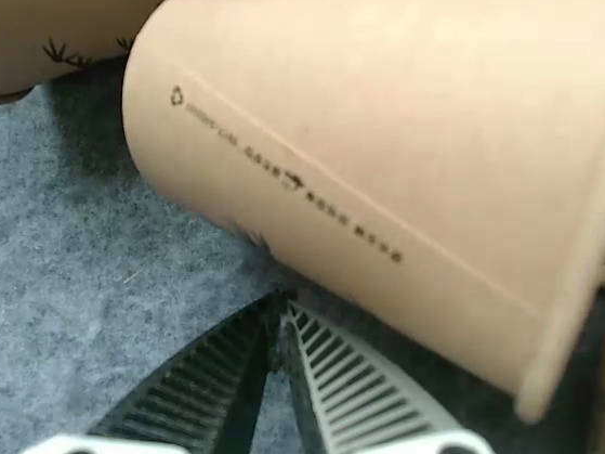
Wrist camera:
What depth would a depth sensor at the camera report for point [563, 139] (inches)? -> 2.4 inches
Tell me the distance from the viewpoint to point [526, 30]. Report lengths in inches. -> 2.6 inches
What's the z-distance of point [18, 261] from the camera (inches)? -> 6.3 inches
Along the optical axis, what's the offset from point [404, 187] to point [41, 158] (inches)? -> 3.5 inches
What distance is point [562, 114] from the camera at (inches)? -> 2.4 inches
